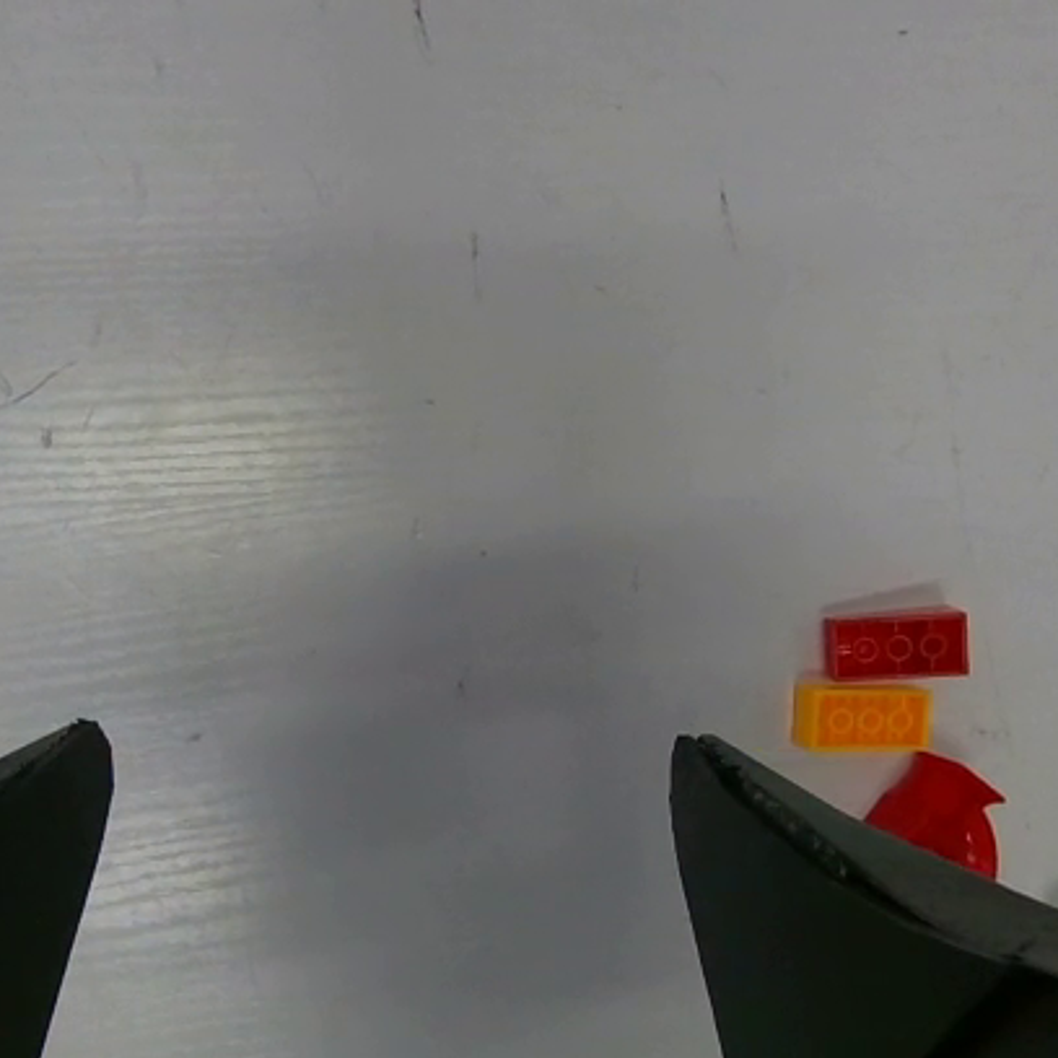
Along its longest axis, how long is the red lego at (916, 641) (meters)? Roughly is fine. I'd say 0.04 meters.
